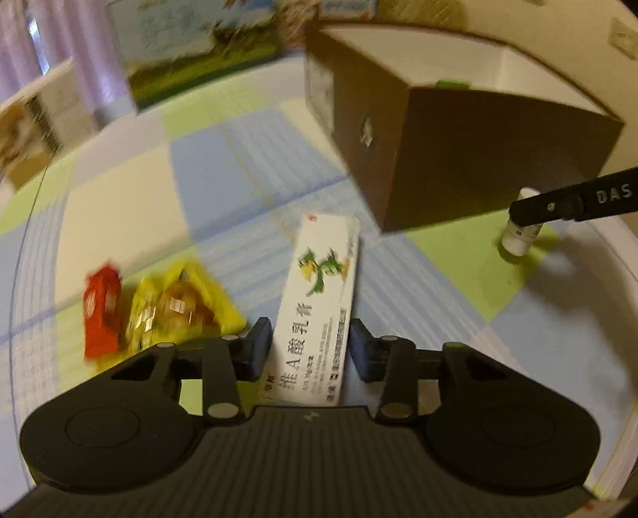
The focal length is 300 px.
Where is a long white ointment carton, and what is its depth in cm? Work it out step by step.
Location: (321, 295)
Endpoints: (280, 306), (351, 315)
Apparent size = √((351 − 280)² + (315 − 306)²) = 72 px
Actual size ≈ 3.6 cm
Distance from the camera = focal length × actual size ÷ apparent size = 300 × 3.6 ÷ 72 = 15.0 cm
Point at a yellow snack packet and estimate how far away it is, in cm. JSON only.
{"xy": [180, 307], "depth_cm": 17.1}
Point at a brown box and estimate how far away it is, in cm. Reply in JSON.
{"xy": [471, 151], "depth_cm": 17.0}
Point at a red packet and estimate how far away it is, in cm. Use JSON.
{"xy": [102, 307], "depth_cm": 15.9}
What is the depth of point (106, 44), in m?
0.308
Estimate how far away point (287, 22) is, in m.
0.448
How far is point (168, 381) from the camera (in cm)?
7.2
